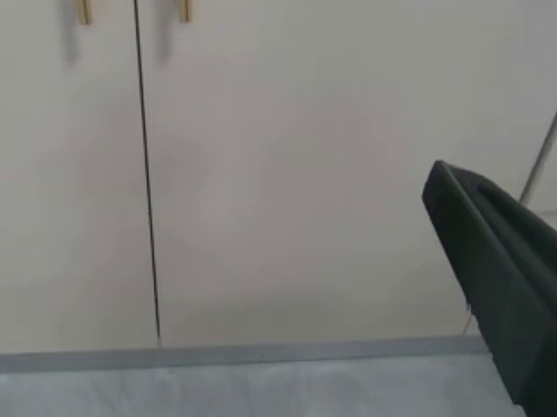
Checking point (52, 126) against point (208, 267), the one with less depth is point (52, 126).
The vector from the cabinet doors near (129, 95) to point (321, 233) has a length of 26.6 centimeters.
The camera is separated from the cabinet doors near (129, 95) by 51.8 centimeters.
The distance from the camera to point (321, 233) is 66.5 centimeters.
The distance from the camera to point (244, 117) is 55.5 centimeters.
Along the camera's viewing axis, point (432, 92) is 57.5 centimeters out.
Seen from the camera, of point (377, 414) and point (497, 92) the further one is point (377, 414).
